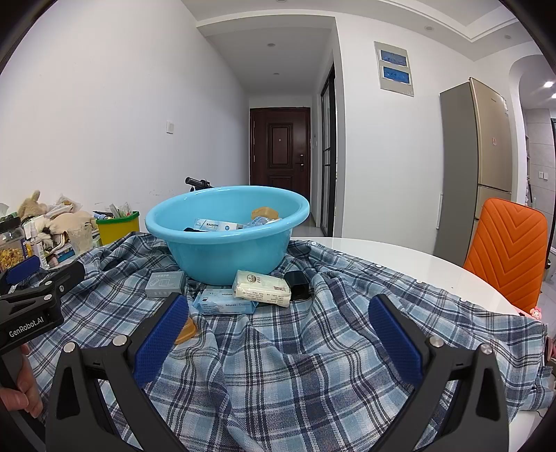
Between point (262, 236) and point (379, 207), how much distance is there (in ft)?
5.062

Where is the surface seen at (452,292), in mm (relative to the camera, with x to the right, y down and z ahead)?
(328, 111, 286)

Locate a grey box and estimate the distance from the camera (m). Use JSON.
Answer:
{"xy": [164, 284], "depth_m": 0.300}

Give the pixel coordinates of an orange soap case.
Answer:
(186, 330)

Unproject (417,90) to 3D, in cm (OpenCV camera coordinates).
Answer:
(118.8, -120.2, 120.0)

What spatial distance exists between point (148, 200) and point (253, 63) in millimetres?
2456

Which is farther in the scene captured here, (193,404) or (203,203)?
(203,203)

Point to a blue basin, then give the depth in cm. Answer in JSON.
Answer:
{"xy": [222, 257], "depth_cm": 29.5}

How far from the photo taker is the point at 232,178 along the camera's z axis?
3.041m

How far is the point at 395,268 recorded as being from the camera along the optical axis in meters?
0.403

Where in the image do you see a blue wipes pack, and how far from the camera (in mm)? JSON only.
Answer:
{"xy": [222, 303], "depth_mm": 262}

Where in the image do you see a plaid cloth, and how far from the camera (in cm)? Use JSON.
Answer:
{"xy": [295, 365], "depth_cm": 17.6}

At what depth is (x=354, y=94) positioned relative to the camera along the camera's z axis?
130.1 centimetres

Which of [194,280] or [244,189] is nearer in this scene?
[194,280]

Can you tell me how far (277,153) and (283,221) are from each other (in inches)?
159.61

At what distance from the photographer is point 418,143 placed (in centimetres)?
135.4

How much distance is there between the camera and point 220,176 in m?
2.453

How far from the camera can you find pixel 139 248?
44.3 centimetres

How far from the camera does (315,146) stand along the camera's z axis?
3527 mm

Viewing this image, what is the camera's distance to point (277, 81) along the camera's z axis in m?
2.949

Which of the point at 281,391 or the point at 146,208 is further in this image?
the point at 146,208

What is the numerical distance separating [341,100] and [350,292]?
5.464 ft

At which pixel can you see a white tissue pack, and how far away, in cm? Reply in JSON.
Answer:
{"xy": [262, 288], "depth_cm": 27.4}
